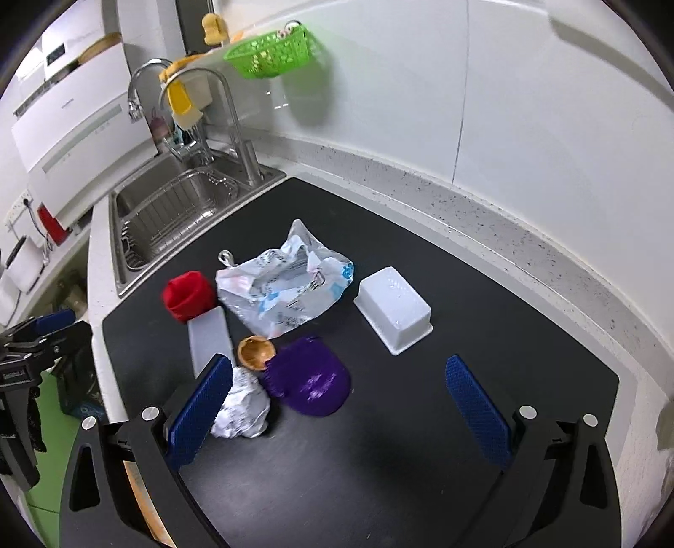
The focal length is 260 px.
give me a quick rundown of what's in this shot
A gripper with blue pads is over a dark kitchen counter holding a few loose items, including a purple blob, a red bundle and a white tub, with a metal sink and a green basket behind.
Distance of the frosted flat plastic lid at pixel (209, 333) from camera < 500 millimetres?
yes
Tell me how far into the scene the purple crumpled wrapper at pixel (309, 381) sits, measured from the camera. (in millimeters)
226 millimetres
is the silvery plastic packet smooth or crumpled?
crumpled
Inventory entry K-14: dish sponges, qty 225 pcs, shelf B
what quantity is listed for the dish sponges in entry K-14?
Entry K-14 lists 225 pcs of dish sponges.
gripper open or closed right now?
open
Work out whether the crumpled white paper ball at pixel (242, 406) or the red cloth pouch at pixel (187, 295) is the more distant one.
the red cloth pouch
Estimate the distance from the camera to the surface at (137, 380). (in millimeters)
238 millimetres
